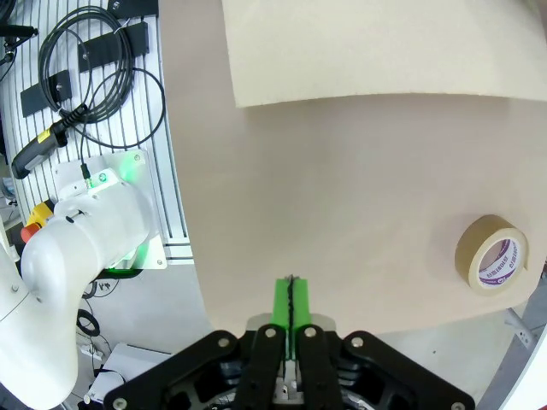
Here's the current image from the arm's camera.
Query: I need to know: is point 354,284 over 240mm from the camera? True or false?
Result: True
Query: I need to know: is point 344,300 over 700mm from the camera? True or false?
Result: False
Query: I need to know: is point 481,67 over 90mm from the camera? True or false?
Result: True
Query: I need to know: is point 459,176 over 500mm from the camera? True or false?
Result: False
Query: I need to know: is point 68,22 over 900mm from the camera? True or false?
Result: False
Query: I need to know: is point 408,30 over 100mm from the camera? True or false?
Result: True
